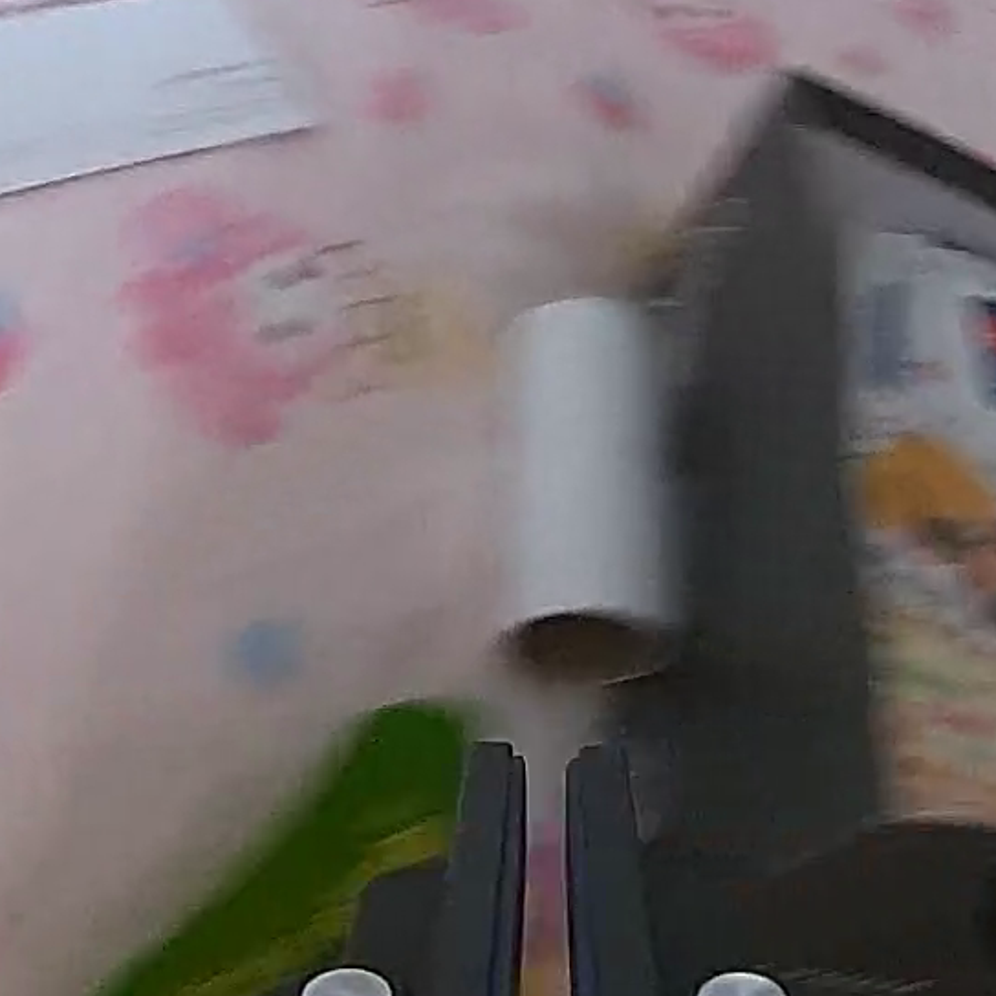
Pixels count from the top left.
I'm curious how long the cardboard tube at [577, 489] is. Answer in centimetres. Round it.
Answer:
close to 11 centimetres
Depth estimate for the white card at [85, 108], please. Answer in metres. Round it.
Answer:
Estimated at 0.30 metres.
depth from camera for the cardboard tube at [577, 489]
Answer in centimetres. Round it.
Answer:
The cardboard tube at [577, 489] sits about 28 centimetres away.
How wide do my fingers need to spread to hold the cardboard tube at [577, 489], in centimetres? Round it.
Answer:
Roughly 4 centimetres.
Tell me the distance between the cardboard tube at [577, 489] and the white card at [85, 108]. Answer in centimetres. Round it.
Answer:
Around 19 centimetres, point to point.
